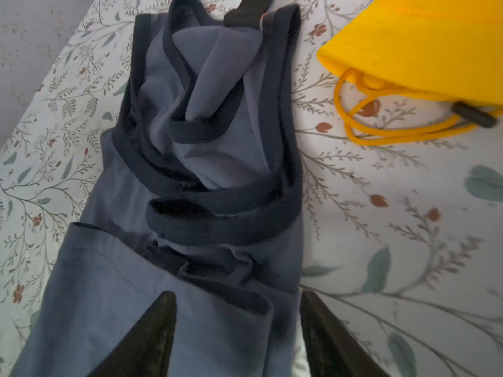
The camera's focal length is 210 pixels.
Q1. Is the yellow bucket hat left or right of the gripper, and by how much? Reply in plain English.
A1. Roughly 5.0 inches to the right for the yellow bucket hat.

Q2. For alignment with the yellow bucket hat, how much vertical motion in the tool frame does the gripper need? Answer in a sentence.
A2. I'd say 3.9 inches up.

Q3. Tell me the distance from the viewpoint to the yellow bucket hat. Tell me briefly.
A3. Maybe 5.0 inches.

